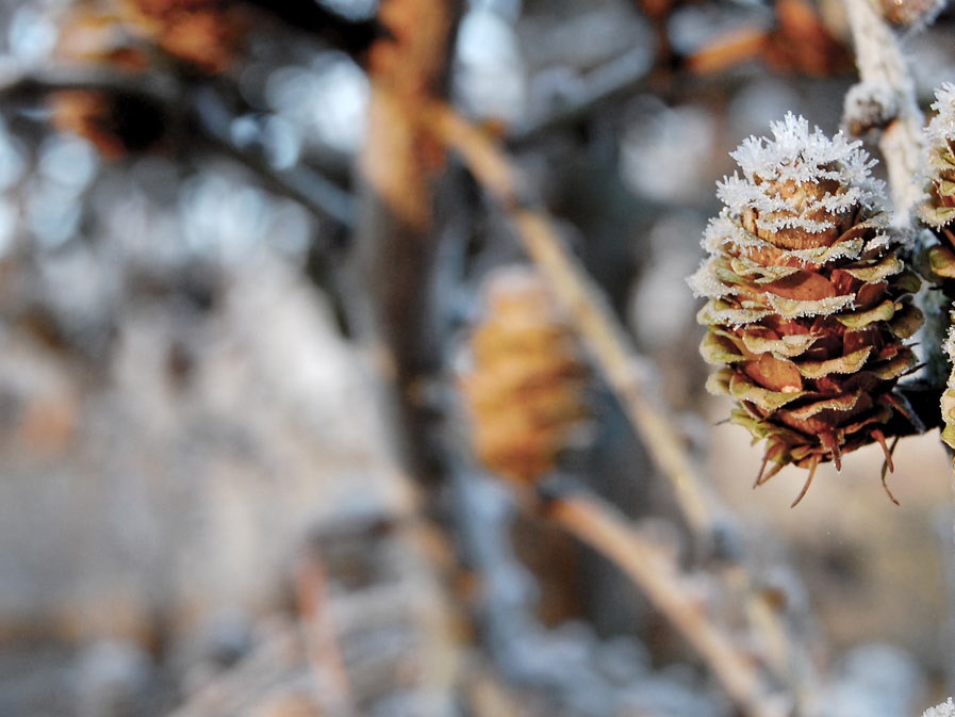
What's the depth of the frost-covered twig at (627, 384) in this frame? Give it in millimetres. ~169 mm
